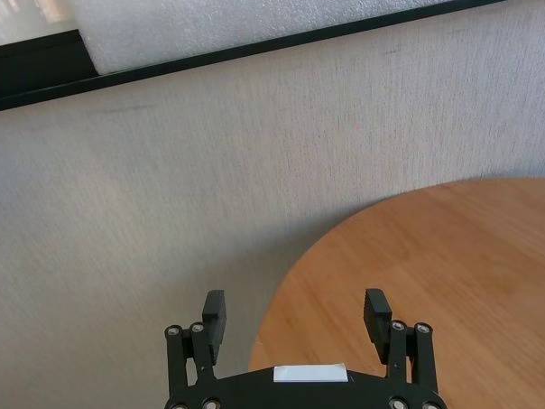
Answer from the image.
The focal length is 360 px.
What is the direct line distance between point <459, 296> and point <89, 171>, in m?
Around 0.455 m
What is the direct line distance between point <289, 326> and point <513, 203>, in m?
Around 0.339 m
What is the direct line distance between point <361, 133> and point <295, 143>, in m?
Around 0.088 m
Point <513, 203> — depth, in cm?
Around 46.2 cm
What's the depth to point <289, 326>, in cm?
Around 37.2 cm
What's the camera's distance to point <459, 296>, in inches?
Around 14.3 in
